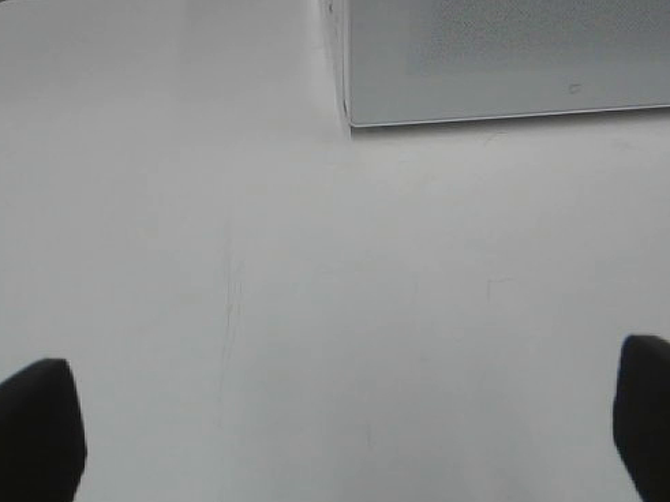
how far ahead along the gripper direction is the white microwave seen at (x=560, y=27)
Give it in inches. About 15.1 inches
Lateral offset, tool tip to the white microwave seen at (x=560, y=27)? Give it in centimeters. Right 14.9 centimeters
